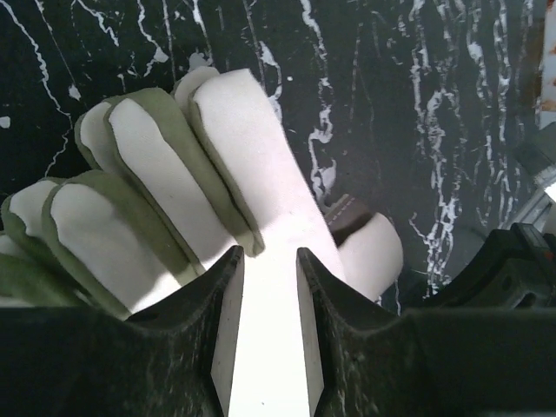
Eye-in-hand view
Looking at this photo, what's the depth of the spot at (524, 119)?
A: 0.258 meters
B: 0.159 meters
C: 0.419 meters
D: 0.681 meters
C: 0.419 meters

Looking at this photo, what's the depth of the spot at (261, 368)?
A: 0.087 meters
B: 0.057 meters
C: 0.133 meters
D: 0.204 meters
D: 0.204 meters

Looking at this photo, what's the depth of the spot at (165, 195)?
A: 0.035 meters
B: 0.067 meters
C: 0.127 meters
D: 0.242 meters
C: 0.127 meters

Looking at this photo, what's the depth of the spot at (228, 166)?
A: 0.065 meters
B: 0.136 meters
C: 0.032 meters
B: 0.136 meters

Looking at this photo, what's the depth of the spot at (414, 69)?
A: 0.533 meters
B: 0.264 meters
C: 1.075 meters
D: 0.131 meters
B: 0.264 meters

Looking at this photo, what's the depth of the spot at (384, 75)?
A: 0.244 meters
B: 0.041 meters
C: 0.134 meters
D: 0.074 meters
A: 0.244 meters

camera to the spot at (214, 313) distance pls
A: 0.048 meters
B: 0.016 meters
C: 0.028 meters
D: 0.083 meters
D: 0.083 meters

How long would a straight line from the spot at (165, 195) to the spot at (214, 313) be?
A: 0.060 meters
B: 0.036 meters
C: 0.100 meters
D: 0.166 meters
A: 0.060 meters

